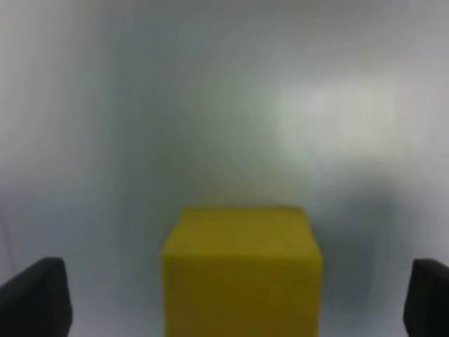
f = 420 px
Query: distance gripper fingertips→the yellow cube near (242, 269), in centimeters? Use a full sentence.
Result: The gap between the jaw tips and the yellow cube near (242, 269) is about 0.9 centimeters.
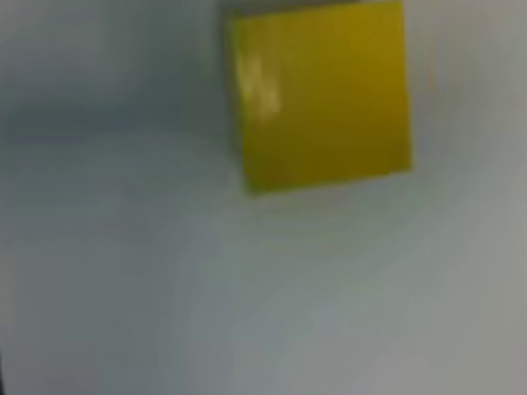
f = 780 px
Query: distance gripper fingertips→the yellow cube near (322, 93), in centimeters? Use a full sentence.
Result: The gap between the jaw tips and the yellow cube near (322, 93) is about 7.1 centimeters.
